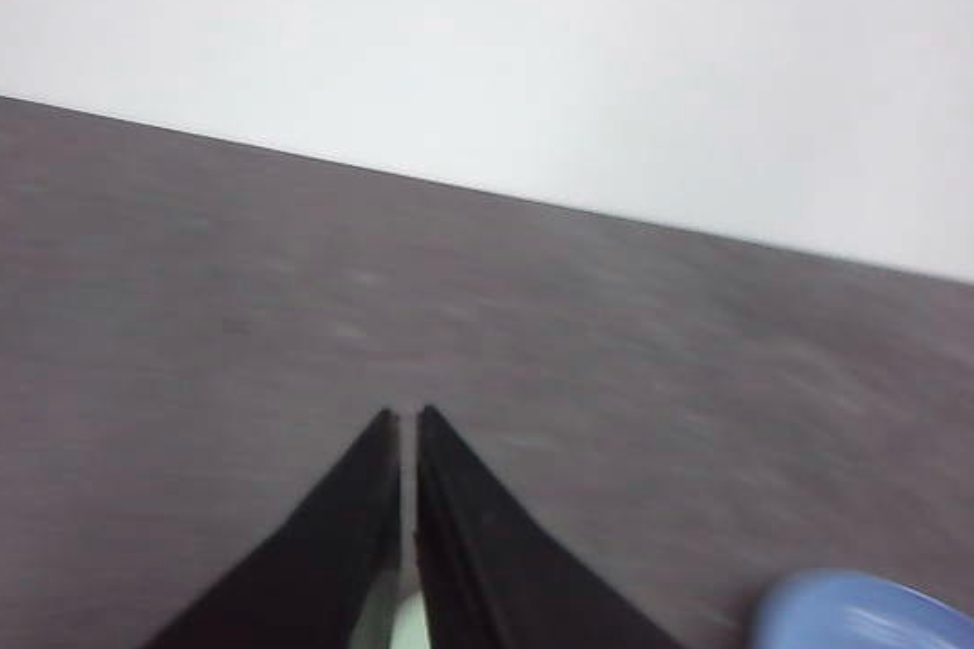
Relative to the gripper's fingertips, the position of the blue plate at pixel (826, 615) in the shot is lower.
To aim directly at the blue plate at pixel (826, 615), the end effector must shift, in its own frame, down.
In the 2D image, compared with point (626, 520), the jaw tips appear higher.
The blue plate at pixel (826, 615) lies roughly 432mm from the fingertips.
